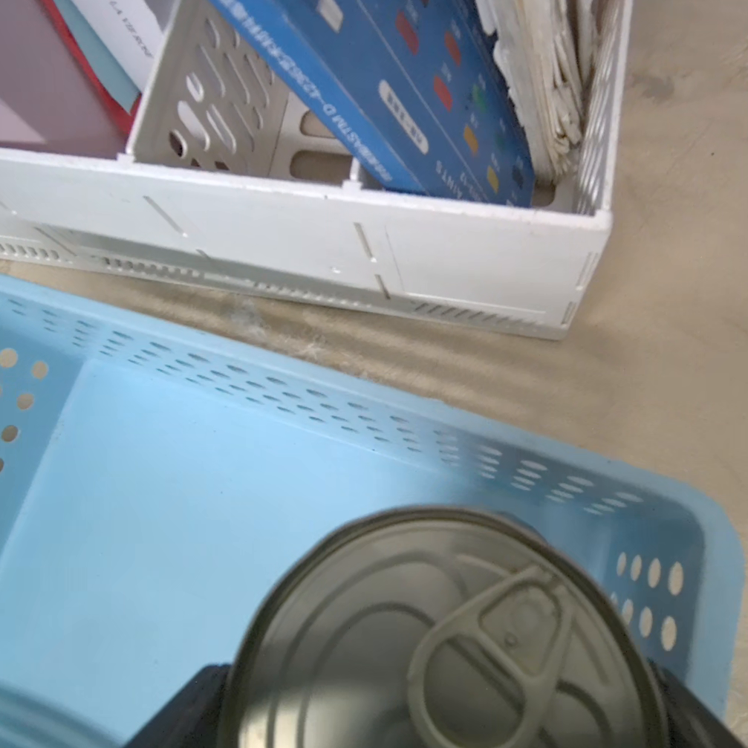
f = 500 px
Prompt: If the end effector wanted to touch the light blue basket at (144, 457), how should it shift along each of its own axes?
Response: 143 millimetres to the left / 39 millimetres down / 145 millimetres forward

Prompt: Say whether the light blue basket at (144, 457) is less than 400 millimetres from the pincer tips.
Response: yep

